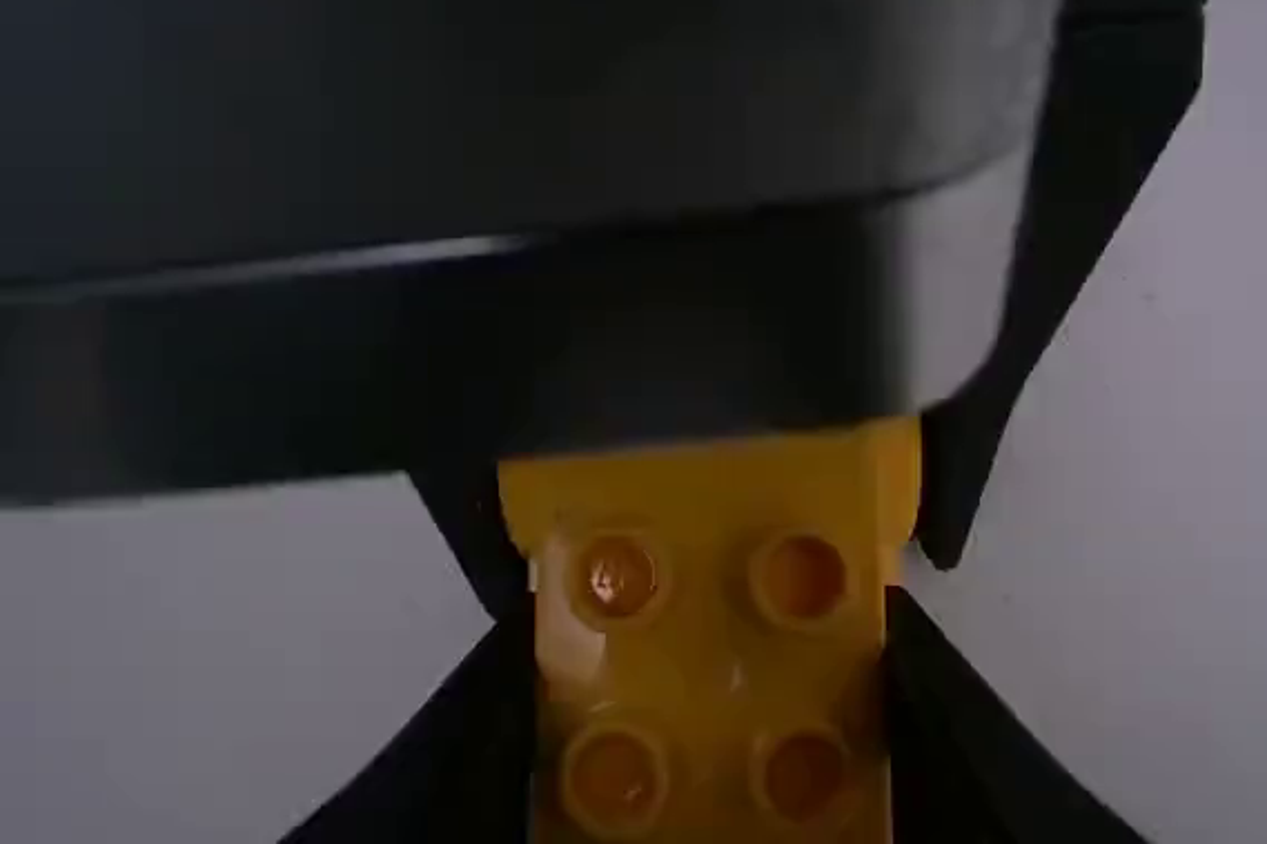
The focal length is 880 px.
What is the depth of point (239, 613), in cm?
13.7
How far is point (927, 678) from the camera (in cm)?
7.1
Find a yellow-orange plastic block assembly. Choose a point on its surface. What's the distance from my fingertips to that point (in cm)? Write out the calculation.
Where the fingertips would meet: pixel (721, 640), depth ≈ 9.5 cm
Yellow-orange plastic block assembly: pixel (709, 577), depth ≈ 7.8 cm
Ahead = object depth − fingertip depth = 7.8 − 9.5 = -1.7 cm
Right of the fingertips ≈ -0.1 cm
Down from the fingertips ≈ -1.2 cm
Total distance = √(ahead² + right² + down²) = √((-1.7)² + (-0.1)² + (-1.2)²) = 2.1 cm
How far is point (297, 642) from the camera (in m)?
0.136
